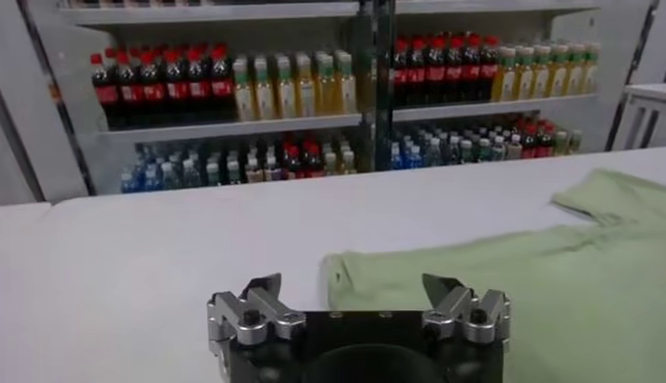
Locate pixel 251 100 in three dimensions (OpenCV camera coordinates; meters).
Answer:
(-0.280, -0.330, 1.174)

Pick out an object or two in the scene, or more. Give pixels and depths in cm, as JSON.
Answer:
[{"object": "shirt", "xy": [541, 260], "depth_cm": 35.9}]

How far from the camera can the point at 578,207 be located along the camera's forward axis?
0.453 m

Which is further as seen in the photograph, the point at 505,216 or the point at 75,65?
the point at 75,65

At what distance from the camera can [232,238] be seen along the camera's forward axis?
412mm

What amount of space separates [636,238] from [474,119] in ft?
4.235

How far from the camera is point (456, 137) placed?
53.59 inches

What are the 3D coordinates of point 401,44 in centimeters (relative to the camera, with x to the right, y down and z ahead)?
(23.8, -53.3, 119.6)

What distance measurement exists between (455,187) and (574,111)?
1.366 metres

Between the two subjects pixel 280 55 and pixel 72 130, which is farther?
pixel 280 55

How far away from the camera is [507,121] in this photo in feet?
5.029

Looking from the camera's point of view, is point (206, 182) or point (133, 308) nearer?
point (133, 308)

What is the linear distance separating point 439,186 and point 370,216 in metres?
0.138

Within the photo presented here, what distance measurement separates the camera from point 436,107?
4.150 ft

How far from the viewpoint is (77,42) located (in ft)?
3.885

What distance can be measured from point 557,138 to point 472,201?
1217 millimetres

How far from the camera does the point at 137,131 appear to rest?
1.126m

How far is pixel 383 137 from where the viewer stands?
1.198 m
